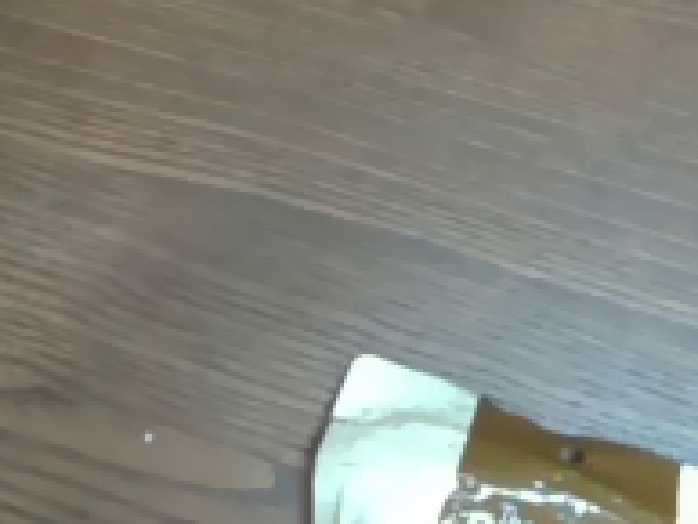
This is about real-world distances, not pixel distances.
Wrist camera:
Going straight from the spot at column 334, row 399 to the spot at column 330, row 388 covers 0.4 cm.
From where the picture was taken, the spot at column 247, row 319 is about 40.9 cm away.
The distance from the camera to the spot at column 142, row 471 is 39.3 cm.
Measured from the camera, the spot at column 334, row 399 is 40.3 cm away.
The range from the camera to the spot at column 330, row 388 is 40.4 cm.
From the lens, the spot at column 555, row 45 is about 44.2 cm away.
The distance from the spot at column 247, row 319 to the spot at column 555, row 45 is 15.5 cm.
